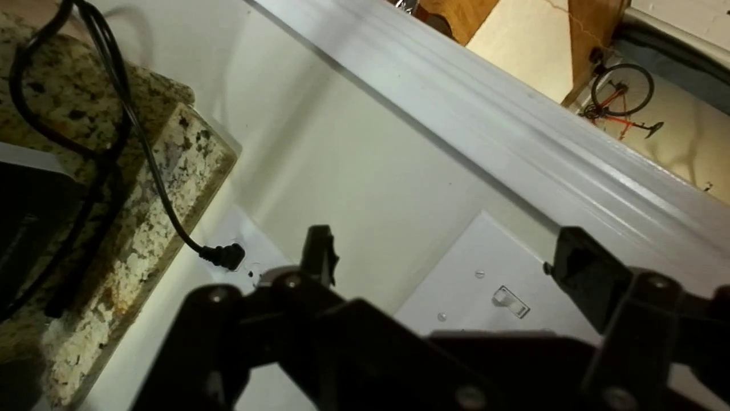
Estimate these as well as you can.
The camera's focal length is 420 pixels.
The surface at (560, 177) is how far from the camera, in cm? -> ~29.4 cm
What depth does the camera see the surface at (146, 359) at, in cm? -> ~48.6 cm
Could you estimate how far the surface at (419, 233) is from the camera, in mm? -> ~348 mm
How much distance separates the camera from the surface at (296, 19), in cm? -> ~42.4 cm
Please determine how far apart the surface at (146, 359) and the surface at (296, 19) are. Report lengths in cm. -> ~41.6 cm
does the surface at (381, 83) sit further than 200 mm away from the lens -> yes
